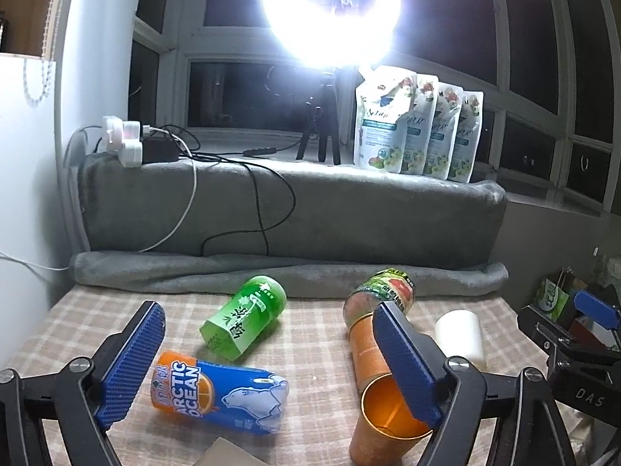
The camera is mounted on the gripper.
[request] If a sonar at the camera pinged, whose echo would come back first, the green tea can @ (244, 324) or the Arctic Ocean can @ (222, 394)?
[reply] the Arctic Ocean can
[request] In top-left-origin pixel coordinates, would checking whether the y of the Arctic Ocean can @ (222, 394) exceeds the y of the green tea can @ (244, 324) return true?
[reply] yes
